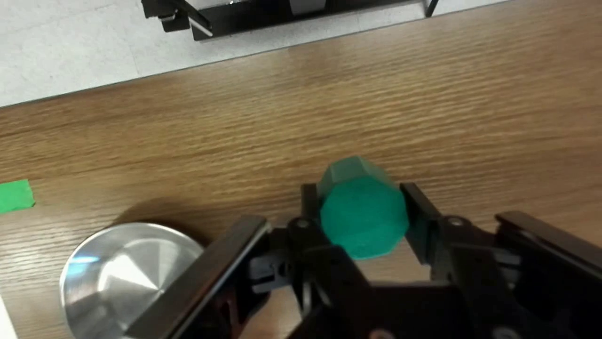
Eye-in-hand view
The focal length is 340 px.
Q1. please estimate depth for the pan seen at column 134, row 272
Give it in cm. A rough figure will do. Format: JSON
A1. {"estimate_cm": 28}

Q2. Which of the spot at pixel column 159, row 102 and the spot at pixel column 200, row 50 is the camera farther from? Format: JSON
A2. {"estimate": "spot at pixel column 200, row 50"}

Q3. Tell me the distance between the spot at pixel column 91, row 276 and the pan seen at column 134, row 272. Give it in cm. A rough figure will do. Format: JSON
A3. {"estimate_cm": 3}

Q4. camera to the spot at pixel column 91, row 276 longer than camera to the spot at pixel column 347, row 213? Format: JSON
A4. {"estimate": true}

Q5. Estimate the camera's range to the spot at pixel column 339, row 267. Give it in cm. A rough figure will do. Format: JSON
A5. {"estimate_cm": 9}

